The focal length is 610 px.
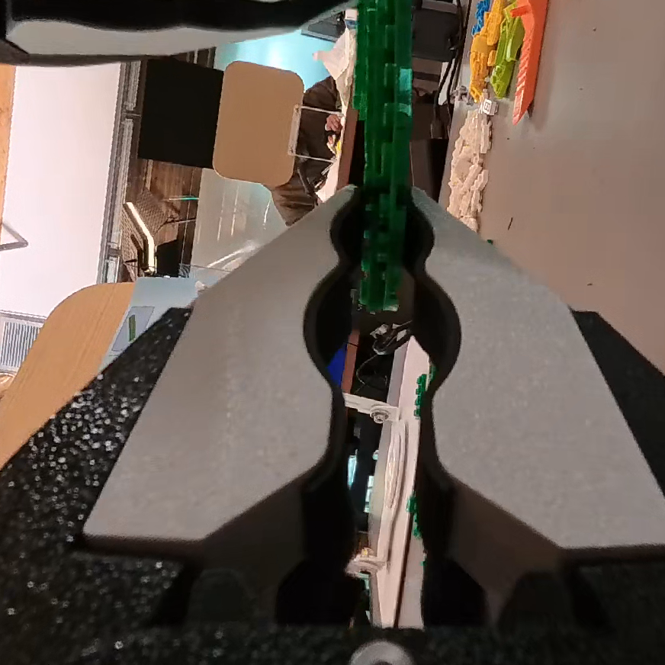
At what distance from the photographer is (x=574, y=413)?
7.8 cm

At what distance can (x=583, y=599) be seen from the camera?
62mm

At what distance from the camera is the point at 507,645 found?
55 mm

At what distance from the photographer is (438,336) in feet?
0.325

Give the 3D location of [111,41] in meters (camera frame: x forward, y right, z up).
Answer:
(0.167, -0.061, 0.082)

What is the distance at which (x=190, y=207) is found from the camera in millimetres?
4390

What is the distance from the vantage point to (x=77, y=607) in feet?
0.209

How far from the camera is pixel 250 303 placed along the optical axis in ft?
0.321

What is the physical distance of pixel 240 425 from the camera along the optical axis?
0.260 feet

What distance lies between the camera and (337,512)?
80 millimetres
